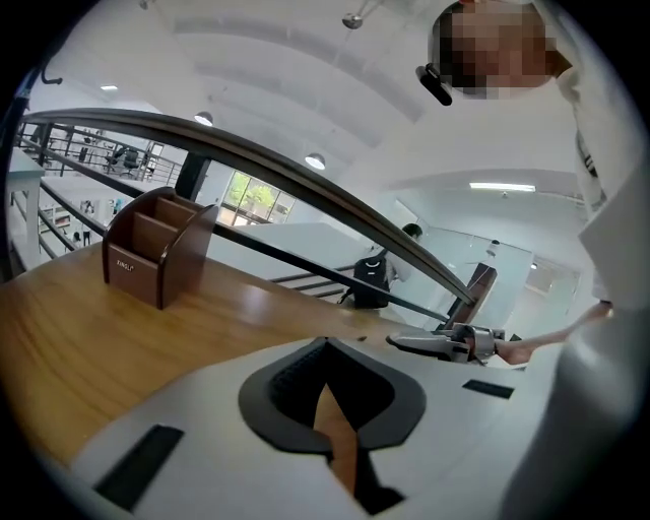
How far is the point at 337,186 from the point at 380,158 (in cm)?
358.0

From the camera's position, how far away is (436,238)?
3336 millimetres

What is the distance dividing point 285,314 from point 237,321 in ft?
0.32

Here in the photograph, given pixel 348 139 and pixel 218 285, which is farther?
pixel 348 139

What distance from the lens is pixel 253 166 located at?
12.29 inches

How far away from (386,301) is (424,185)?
215.7cm

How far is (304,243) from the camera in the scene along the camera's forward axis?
6.574 ft

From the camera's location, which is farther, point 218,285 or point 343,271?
point 343,271

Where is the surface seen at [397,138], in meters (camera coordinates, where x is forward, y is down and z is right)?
(2.534, -2.622, 1.523)

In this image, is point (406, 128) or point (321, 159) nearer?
point (406, 128)

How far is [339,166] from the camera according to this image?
4.86m

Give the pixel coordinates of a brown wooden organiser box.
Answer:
(152, 258)

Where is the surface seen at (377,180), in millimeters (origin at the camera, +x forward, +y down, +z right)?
(2822, -1693, 1063)

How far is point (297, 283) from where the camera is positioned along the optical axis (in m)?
2.12

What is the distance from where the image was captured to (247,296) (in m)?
0.28

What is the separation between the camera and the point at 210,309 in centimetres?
19.6

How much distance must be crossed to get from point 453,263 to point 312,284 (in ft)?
9.99

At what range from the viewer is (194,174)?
11.67 inches
